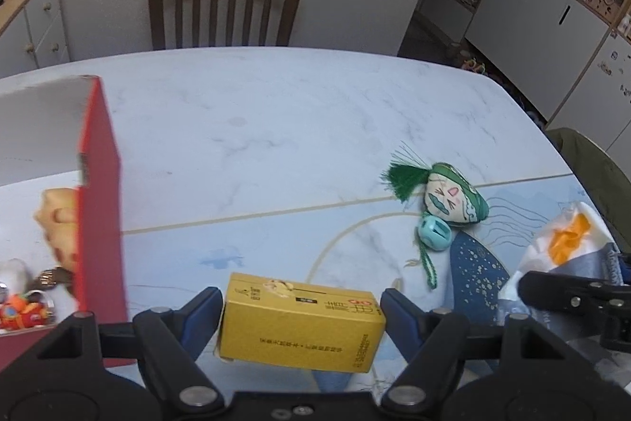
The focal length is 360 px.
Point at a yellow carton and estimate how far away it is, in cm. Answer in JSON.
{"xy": [273, 321], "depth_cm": 13.4}
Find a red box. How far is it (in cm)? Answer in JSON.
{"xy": [49, 119], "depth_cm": 25.2}
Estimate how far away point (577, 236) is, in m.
0.148
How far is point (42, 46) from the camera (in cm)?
65.3
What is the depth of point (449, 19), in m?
2.414
